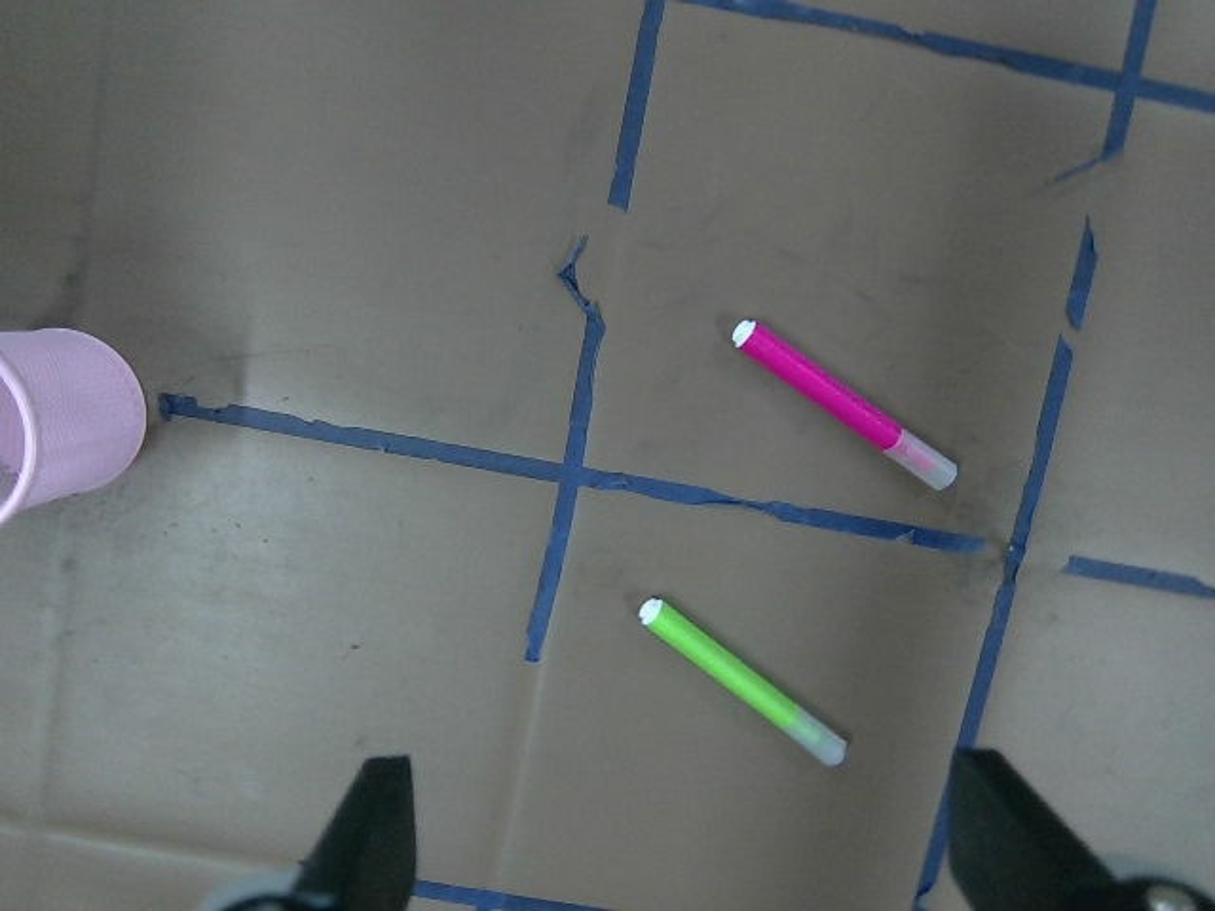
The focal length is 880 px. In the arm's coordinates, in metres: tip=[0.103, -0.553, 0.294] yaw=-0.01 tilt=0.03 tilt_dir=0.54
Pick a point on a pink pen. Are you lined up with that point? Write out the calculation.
Pink pen: at (756, 340)
Where the gripper would land: (622, 525)
Gap right in the picture ≈ 0.066 m
Gap up in the picture ≈ 0.094 m
Picture right, in the arm's axes = (cos(yaw), sin(yaw)) = (cos(-0.01), sin(-0.01)) = (1.000, -0.010)
Picture up, in the arm's axes = (-sin(yaw), cos(yaw)) = (0.010, 1.000)
Move = gap right × picture right + gap up × picture up = 0.066 × (1.000, -0.010) + 0.094 × (0.010, 1.000) = (0.067, 0.093) m
Target = tip + move = (0.103, -0.553) + (0.067, 0.093) = (0.170, -0.460) m
Distance to move = √(0.067² + 0.093²) = 0.115 m
Lined up (within 0.02 m)? 0.115 ≥ 0.02, so no
